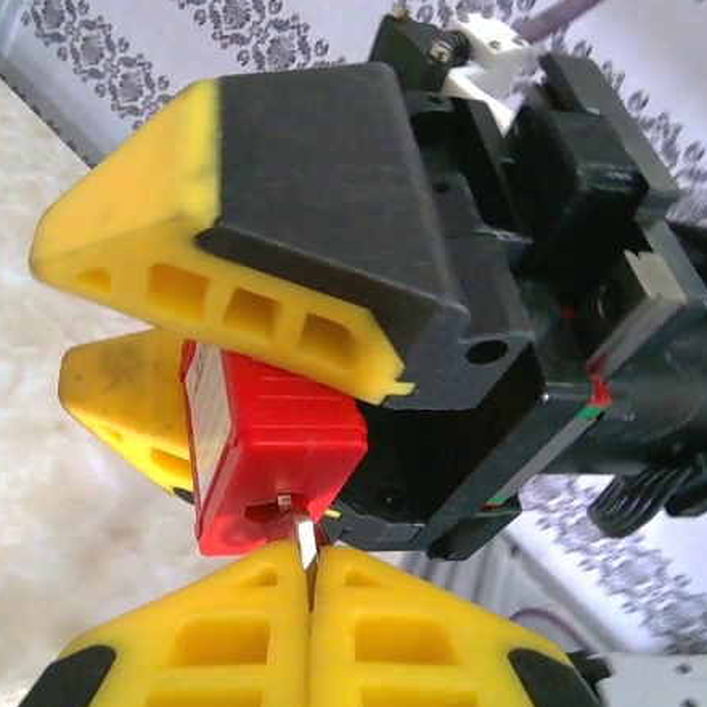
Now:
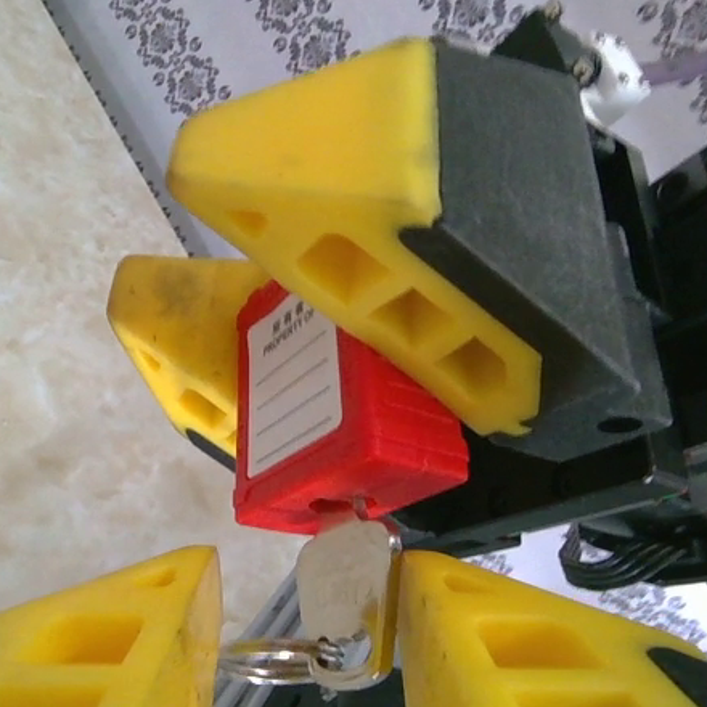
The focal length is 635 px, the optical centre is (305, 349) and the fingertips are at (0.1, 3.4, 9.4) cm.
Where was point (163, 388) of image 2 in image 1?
[133, 454]
